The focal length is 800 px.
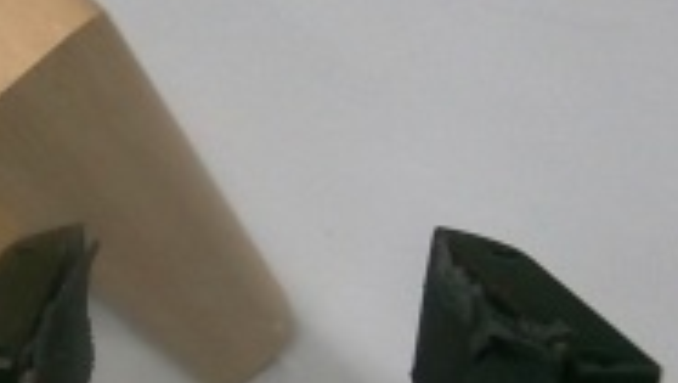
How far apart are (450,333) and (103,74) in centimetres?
5.8

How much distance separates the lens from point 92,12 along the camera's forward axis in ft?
0.341

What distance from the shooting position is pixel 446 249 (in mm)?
99

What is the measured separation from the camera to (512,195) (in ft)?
0.852

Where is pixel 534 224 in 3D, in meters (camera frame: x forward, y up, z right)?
(0.251, -0.010, 0.056)

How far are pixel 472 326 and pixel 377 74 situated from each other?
21.3 cm

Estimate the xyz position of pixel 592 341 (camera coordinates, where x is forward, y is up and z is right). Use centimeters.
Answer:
(7.9, -1.4, 2.3)

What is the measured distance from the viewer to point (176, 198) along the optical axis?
13.7 centimetres

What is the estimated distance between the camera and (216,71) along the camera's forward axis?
290mm

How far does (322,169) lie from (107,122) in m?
0.148

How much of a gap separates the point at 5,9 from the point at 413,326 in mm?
146

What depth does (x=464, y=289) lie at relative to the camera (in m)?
0.093

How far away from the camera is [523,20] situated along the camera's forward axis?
1.075ft

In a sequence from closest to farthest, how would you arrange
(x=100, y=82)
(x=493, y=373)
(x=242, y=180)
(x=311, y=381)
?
1. (x=493, y=373)
2. (x=100, y=82)
3. (x=311, y=381)
4. (x=242, y=180)

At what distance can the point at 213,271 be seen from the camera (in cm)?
15.7

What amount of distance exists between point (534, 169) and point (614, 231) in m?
0.031

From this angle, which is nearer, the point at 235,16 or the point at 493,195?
the point at 493,195

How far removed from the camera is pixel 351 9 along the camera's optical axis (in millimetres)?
325

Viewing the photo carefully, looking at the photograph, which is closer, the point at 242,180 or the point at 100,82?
the point at 100,82

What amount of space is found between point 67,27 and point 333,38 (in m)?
0.214

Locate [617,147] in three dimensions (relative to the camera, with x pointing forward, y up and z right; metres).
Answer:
(0.280, 0.013, 0.087)

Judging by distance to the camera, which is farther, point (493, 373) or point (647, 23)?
point (647, 23)

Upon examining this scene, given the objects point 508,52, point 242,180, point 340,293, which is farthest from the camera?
point 508,52
